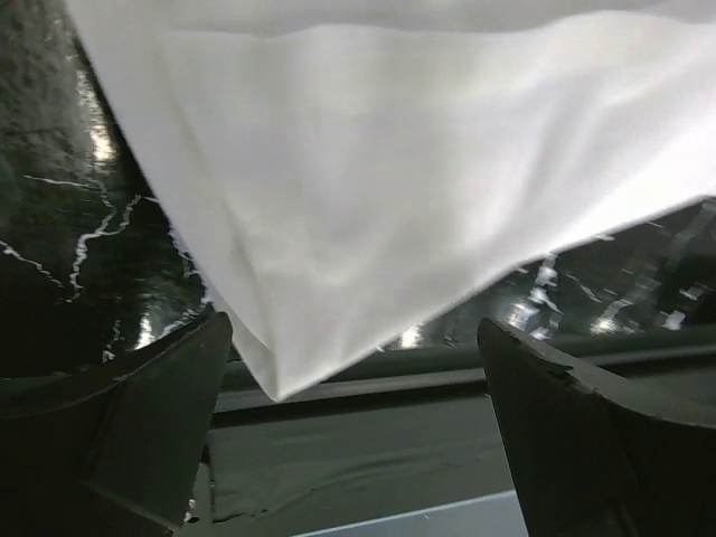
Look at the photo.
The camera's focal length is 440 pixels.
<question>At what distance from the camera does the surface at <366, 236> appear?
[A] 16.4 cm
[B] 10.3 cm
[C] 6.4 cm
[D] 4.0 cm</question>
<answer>[A]</answer>
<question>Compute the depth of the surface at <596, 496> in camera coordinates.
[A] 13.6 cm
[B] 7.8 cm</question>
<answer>[B]</answer>
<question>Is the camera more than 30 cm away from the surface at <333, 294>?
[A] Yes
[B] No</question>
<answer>[B]</answer>
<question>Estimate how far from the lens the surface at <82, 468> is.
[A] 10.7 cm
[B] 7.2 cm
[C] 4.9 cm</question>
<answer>[B]</answer>
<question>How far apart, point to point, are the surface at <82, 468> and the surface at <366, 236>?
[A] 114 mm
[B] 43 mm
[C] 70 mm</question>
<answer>[A]</answer>
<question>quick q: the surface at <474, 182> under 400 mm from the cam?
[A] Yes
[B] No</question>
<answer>[A]</answer>
